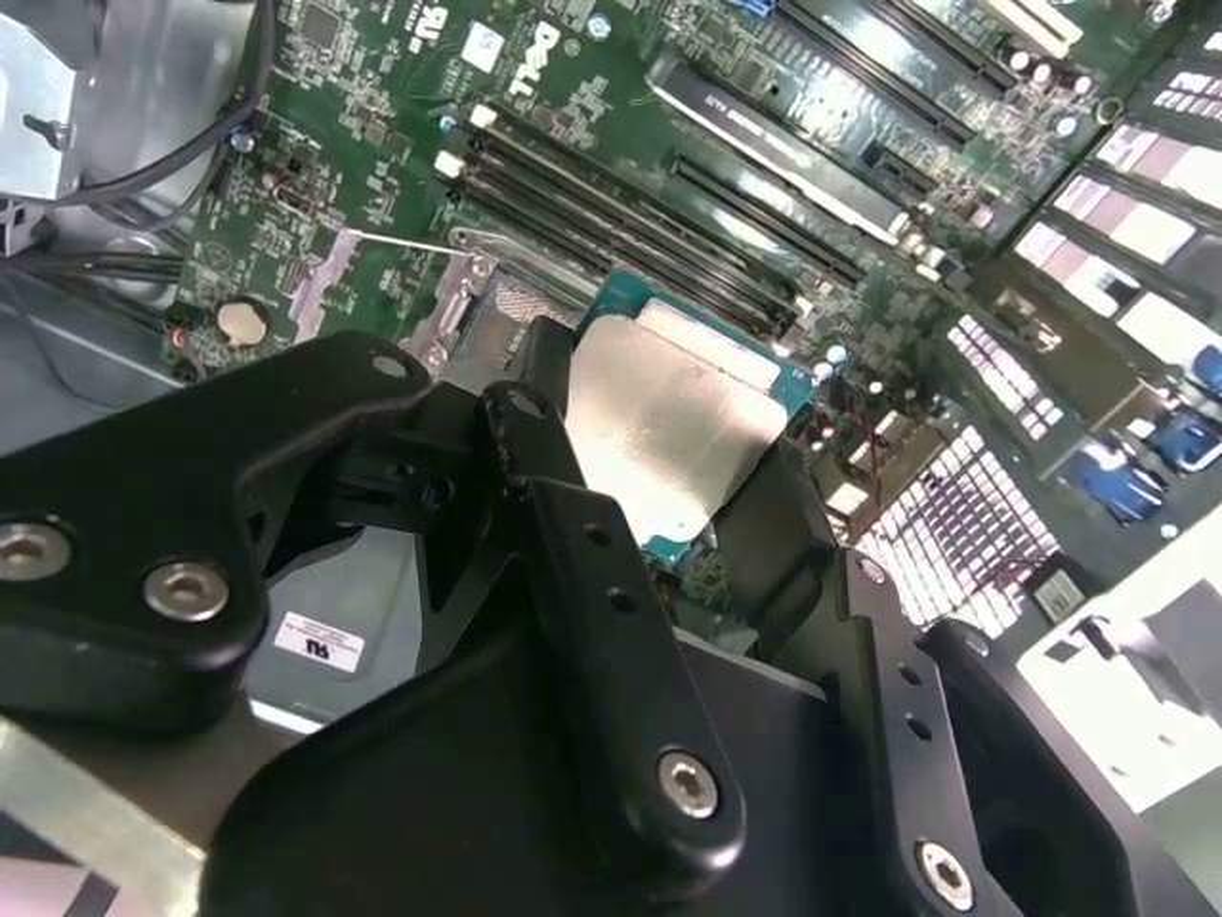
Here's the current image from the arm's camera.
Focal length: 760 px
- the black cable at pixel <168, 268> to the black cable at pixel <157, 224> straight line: 19 millimetres.
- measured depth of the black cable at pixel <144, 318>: 342 millimetres.
